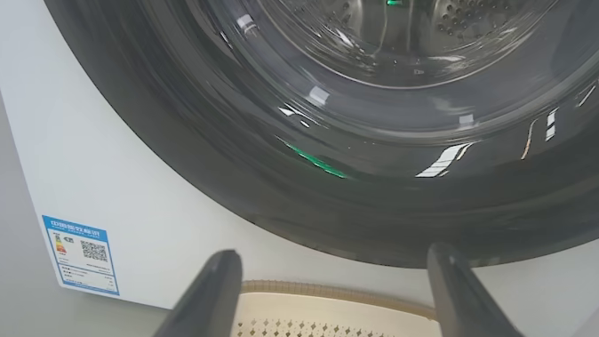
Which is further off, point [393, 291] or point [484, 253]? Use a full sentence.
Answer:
Of the two, point [393, 291] and point [484, 253], the farther is point [393, 291].
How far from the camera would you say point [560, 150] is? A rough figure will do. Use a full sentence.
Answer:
The distance from the camera to point [560, 150] comes out to 30 centimeters.
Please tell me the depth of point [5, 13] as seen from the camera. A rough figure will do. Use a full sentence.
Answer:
In camera coordinates, point [5, 13] has a depth of 35 centimeters.
